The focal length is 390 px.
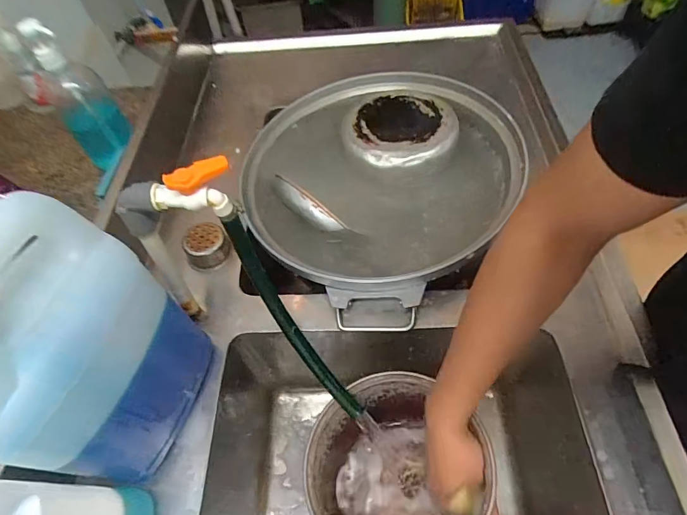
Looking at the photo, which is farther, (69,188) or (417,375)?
(69,188)

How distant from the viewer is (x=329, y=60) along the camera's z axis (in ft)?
3.354

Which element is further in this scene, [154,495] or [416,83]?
[416,83]

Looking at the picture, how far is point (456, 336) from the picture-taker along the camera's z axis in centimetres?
46.7

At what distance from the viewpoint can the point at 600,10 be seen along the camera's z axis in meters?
2.085

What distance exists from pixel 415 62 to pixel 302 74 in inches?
12.16

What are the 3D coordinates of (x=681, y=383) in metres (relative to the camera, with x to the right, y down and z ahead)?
(0.374, 0.140, 0.435)

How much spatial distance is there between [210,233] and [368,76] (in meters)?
0.448

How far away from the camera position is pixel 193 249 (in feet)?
1.982

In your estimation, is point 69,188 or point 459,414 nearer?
point 459,414

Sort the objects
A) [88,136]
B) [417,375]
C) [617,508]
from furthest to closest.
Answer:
[88,136] → [417,375] → [617,508]

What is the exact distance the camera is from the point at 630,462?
445mm

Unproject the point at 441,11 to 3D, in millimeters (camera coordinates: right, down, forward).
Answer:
(486, -1213, 1940)

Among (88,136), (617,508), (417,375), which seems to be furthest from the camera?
(88,136)

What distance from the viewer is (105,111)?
2.231ft

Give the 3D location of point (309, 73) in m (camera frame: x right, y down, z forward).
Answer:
(-0.095, -0.507, 1.085)

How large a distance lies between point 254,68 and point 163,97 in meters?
0.389

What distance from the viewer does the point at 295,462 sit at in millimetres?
750

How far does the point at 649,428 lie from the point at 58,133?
111.4cm

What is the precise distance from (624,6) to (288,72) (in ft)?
7.169

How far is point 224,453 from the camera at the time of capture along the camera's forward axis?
714 mm

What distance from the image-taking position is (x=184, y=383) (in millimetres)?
465

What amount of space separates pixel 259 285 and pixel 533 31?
2.228m
